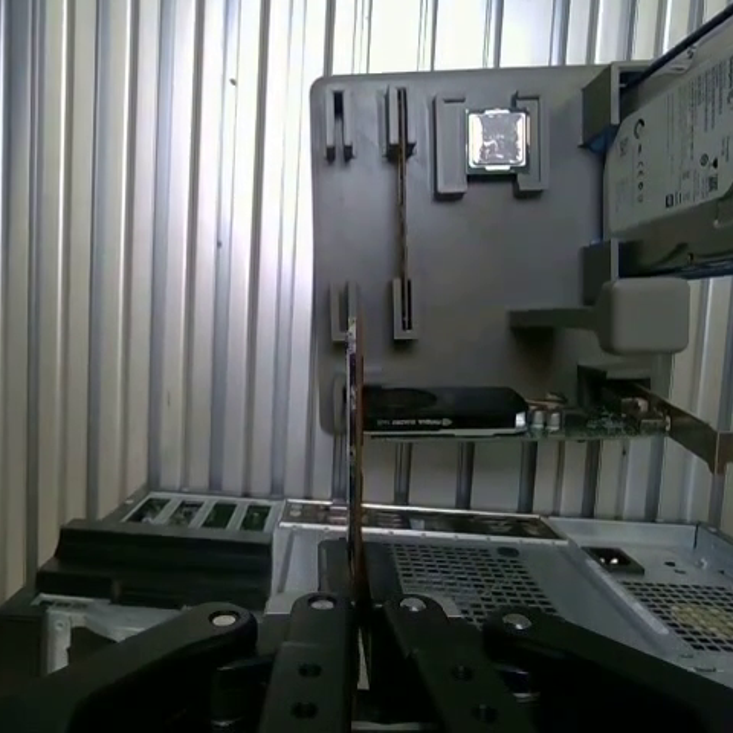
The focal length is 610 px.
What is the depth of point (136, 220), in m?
0.369
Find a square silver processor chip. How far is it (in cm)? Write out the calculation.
Position in the image: (497, 130)
Opposite edges: (497, 109), (497, 171)
Size in the image = 171 - 109 = 62 px
Real size: about 3.5 cm
Distance from the camera = focal length * real size / size in the image = 610 * 3.5 / 62 = 34.4 cm
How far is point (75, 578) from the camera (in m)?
0.231
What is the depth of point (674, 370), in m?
0.368
